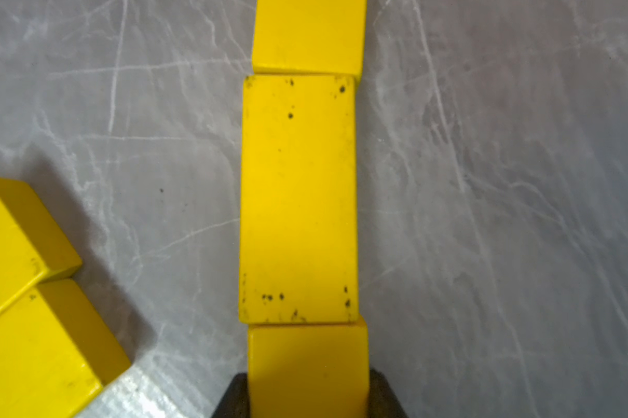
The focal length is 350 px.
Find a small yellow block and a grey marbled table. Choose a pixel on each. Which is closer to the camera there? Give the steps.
Small yellow block: pixel (309, 364), depth ≈ 8.8 cm
Grey marbled table: pixel (578, 159), depth ≈ 10.8 cm
Compare the depths: 8.8 < 10.8
Answer: small yellow block
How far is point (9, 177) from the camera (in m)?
0.107
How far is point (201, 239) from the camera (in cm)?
10.5
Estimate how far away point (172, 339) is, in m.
0.102
